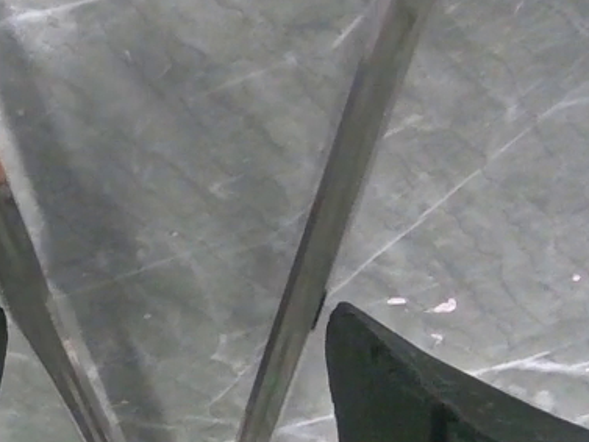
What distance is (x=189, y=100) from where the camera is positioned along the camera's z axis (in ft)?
0.48

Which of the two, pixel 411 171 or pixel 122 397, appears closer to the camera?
pixel 411 171

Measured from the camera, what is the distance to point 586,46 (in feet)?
0.51

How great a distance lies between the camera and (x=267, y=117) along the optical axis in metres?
0.15

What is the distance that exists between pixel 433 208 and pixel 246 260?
47 millimetres

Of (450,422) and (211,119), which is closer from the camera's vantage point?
(450,422)

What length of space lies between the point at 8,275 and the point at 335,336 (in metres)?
0.08

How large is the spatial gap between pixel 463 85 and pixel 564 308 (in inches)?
2.80

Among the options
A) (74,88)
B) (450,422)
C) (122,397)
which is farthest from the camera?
(122,397)

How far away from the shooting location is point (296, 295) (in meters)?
0.17

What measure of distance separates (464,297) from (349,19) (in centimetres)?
7.9

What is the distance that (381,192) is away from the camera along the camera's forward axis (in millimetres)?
164

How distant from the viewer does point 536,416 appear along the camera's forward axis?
91mm

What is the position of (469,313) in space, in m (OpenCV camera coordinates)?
(0.045, 0.024, 0.185)

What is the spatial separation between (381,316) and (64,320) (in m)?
0.08

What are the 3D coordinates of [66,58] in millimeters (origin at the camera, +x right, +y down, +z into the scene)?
(-48, -34, 138)

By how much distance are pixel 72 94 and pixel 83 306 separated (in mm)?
56

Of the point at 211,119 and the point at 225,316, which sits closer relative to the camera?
the point at 211,119

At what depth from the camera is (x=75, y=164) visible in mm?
149

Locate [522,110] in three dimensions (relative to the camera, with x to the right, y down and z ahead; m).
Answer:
(0.050, -0.025, 0.159)

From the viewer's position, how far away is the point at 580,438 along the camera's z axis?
0.277 ft

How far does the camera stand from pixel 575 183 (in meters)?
0.17

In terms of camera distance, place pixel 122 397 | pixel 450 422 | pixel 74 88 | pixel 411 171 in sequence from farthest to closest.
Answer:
pixel 122 397
pixel 411 171
pixel 74 88
pixel 450 422
